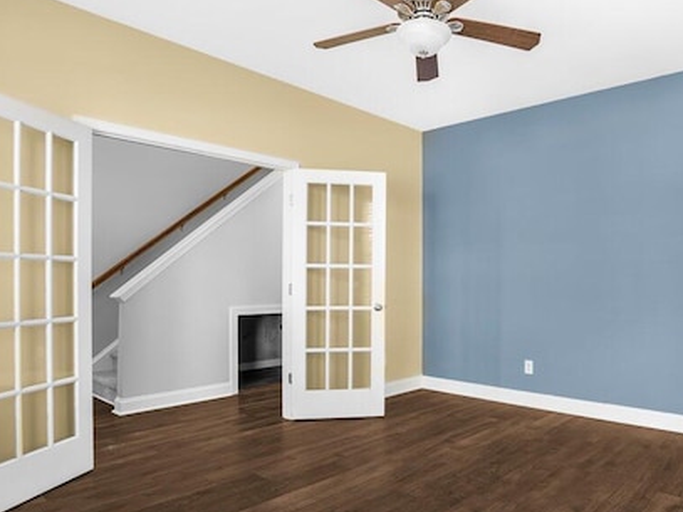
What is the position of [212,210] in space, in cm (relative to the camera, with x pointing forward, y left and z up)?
(565, 134, 46)

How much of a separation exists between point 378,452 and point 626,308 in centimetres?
218

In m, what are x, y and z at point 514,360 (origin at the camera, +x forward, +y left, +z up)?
(4.37, -1.55, -0.93)

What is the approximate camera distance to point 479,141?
15.7 ft

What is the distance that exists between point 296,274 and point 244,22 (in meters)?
1.77

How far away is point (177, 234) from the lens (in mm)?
5684

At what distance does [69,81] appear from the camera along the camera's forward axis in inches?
124

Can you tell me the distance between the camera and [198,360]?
15.8 feet

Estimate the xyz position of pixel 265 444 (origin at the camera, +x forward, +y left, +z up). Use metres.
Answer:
(3.45, 0.50, -1.28)

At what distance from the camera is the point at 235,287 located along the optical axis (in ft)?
16.8

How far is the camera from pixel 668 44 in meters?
3.18

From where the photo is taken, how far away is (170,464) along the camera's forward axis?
3.13m

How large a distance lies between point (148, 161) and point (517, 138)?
439cm

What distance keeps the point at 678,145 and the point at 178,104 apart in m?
3.48

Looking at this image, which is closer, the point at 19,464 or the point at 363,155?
the point at 19,464

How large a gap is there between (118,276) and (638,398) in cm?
512

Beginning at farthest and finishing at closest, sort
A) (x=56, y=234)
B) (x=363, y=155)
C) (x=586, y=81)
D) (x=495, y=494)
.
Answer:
(x=363, y=155) → (x=586, y=81) → (x=56, y=234) → (x=495, y=494)

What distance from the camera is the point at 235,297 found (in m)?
5.11

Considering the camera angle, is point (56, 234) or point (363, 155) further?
point (363, 155)

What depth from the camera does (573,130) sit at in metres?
4.11

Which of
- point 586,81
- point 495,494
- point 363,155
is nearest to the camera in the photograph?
point 495,494

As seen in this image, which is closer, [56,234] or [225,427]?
[56,234]

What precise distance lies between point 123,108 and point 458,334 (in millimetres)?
3304
